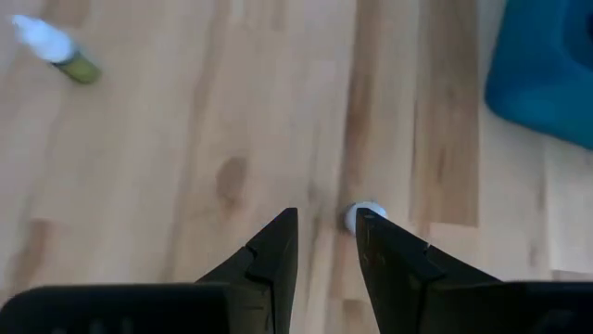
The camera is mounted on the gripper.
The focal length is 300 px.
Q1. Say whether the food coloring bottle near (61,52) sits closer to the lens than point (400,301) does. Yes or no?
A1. No.

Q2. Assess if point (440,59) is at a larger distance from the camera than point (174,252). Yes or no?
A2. Yes.

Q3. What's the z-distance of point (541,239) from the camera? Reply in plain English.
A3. 0.183 metres from the camera.

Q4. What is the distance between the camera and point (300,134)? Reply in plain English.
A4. Its depth is about 0.191 metres.

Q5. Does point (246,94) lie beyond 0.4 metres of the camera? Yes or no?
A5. No.

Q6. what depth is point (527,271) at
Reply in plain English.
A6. It's 0.179 metres away.

